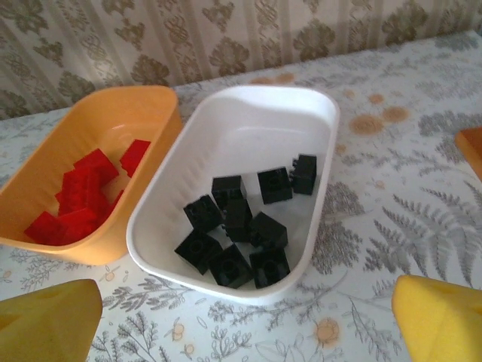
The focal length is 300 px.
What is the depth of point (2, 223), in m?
0.31
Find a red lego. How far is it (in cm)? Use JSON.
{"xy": [96, 160], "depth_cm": 37.3}
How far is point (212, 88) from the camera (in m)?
0.49
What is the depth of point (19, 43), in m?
0.46
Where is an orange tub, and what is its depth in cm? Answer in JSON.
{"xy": [116, 116], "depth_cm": 44.1}
